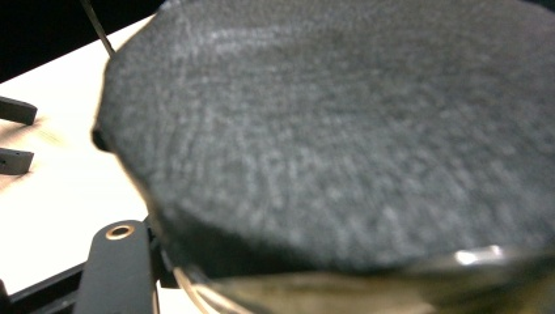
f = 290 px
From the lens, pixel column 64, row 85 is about 15.2 in away.
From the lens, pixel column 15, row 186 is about 10.1 in away.
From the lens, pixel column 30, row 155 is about 10.2 in away.
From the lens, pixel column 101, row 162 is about 10.6 in away.
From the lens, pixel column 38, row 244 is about 8.3 in away.
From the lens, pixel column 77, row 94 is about 14.4 in away.
